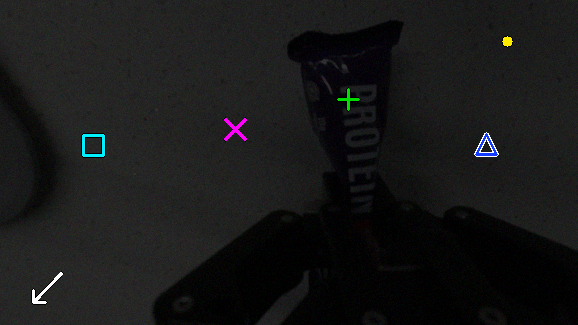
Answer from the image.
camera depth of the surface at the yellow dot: 7 inches
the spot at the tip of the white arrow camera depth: 10 inches
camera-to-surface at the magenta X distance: 8 inches
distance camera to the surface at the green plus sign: 5 inches
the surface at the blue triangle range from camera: 8 inches
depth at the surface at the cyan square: 8 inches
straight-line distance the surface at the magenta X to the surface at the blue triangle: 6 inches
